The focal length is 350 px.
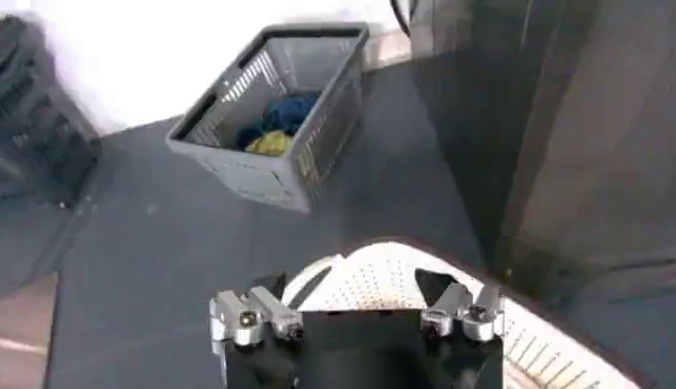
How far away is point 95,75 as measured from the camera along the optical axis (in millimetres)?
1044

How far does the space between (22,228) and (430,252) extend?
121.9 cm

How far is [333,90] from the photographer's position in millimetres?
694

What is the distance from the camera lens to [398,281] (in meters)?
0.478

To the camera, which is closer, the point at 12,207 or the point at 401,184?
the point at 401,184

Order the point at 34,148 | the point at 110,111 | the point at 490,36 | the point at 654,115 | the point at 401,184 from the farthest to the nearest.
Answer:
the point at 110,111 → the point at 34,148 → the point at 401,184 → the point at 490,36 → the point at 654,115

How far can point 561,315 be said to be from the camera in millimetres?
486

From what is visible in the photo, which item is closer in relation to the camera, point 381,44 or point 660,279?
point 660,279

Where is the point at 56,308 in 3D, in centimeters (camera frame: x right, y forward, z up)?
(-66.1, 80.9, -25.5)

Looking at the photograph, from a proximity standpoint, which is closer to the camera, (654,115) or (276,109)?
(654,115)

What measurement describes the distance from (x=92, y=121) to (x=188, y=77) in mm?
404

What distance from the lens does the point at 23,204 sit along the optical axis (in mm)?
1097

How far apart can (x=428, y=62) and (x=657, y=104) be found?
54.6 cm

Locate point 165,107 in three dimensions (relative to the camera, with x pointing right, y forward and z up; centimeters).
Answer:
(-57.3, 114.4, 30.2)

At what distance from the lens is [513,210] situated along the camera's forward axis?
1.297 ft

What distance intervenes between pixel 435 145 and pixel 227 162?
17.91 inches

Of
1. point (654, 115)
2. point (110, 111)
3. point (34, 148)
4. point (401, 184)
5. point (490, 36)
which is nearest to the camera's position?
point (654, 115)

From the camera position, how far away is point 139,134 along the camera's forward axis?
3.846 ft

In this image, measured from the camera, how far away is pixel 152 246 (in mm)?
848

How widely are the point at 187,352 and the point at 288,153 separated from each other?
0.421 meters

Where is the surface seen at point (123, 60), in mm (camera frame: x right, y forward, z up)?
(-634, 1015, 406)

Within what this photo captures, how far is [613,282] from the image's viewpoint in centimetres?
44.5

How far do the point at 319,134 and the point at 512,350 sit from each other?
18.99 inches
